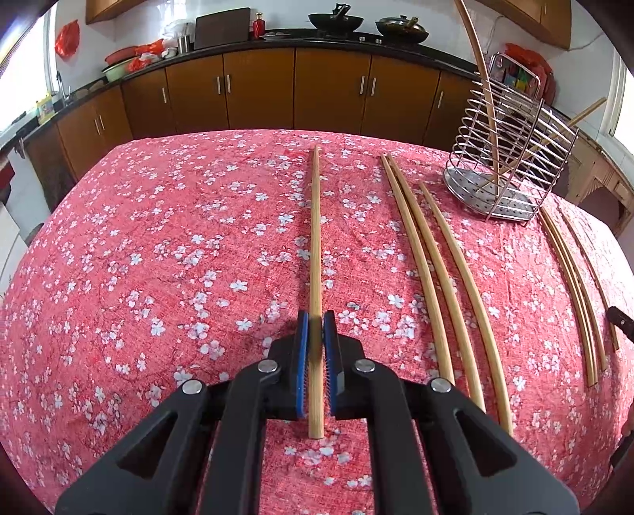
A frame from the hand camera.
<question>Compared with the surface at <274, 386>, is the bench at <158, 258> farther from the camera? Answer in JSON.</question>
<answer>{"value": true}</answer>
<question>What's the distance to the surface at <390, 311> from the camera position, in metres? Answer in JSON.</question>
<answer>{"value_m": 0.138}</answer>
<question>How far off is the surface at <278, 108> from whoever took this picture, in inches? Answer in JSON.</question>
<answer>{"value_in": 45.1}</answer>
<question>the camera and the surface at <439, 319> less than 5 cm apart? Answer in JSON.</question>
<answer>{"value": false}</answer>
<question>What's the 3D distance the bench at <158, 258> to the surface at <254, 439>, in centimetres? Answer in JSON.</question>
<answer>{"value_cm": 15.3}</answer>
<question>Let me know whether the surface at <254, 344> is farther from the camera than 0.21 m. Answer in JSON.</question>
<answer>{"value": false}</answer>
